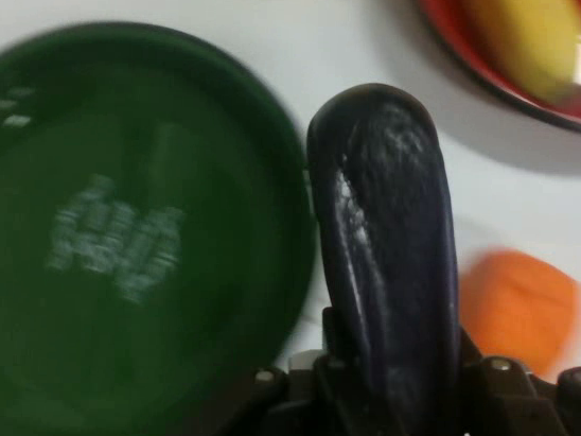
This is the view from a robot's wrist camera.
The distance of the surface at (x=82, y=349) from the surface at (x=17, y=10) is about 197 mm.
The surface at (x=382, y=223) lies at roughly 148 mm from the camera.
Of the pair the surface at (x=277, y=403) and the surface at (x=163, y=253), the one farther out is the surface at (x=163, y=253).
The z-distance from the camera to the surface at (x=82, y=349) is 329 mm.
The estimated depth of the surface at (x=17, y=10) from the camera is 371 mm.
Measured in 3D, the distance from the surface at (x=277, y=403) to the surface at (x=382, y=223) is 47 mm.
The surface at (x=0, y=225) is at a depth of 341 mm.
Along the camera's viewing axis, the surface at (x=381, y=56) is 369 mm out.
